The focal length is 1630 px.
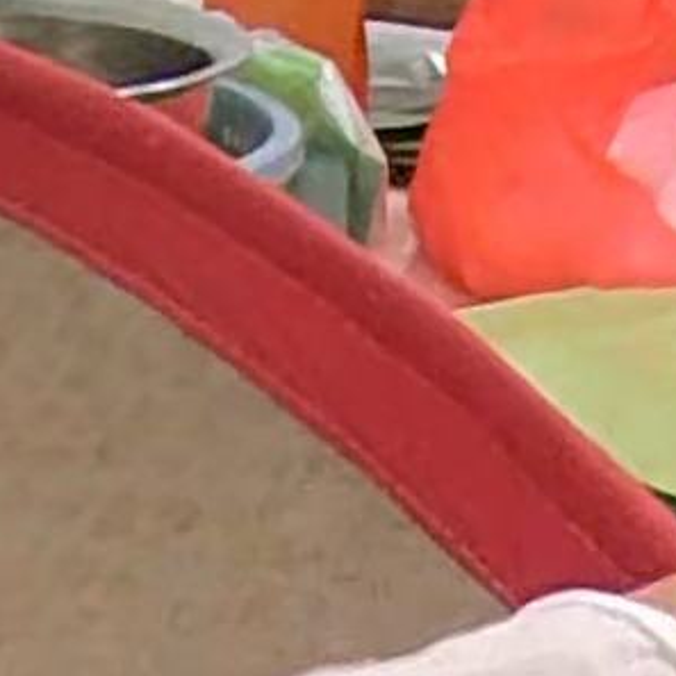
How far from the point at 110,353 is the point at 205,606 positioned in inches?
2.90

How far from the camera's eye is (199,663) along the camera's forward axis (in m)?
0.428

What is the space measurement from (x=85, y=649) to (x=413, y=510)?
0.092 m

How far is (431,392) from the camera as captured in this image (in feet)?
1.367

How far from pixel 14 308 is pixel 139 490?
6.3cm

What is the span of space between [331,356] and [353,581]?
0.057m

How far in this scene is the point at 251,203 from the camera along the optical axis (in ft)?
1.418

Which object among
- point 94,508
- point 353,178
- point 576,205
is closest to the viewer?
point 94,508

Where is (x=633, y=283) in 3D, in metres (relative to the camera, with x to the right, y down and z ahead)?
(0.136, -0.025, 0.744)

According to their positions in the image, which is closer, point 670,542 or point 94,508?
point 670,542

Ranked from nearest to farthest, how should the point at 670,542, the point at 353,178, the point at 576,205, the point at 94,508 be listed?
the point at 670,542 < the point at 94,508 < the point at 576,205 < the point at 353,178

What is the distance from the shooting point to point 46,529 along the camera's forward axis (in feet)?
1.472

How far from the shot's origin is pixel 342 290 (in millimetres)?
423

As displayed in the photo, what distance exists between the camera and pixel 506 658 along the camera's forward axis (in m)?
0.239

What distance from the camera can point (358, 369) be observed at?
0.423 m

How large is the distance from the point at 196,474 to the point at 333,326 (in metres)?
0.056

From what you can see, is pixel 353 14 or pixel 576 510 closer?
pixel 576 510

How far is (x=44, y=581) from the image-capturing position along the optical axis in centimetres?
44.5

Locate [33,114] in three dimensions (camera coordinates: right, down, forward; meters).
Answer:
(-0.084, -0.062, 0.454)

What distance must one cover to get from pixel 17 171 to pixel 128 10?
0.321m

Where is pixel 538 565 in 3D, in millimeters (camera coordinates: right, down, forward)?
(49, 55, 404)

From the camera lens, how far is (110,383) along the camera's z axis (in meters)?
0.453

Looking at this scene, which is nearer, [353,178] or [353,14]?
[353,178]
